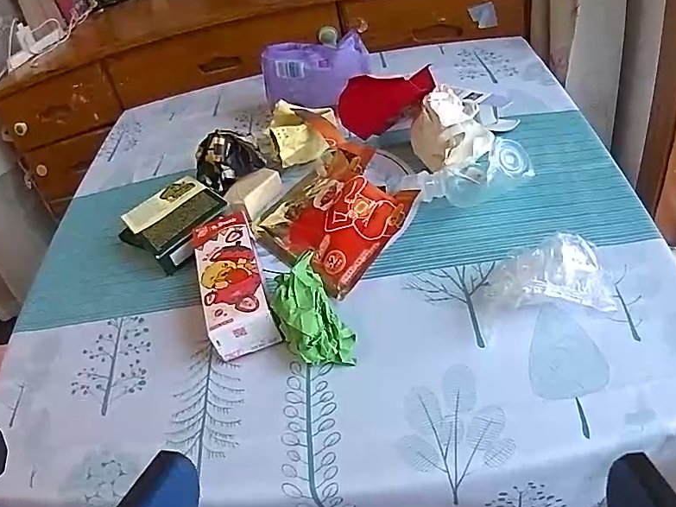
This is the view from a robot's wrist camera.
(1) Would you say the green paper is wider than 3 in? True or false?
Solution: False.
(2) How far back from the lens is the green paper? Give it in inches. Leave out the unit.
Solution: 15.9
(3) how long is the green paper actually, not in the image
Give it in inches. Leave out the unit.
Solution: 3.2
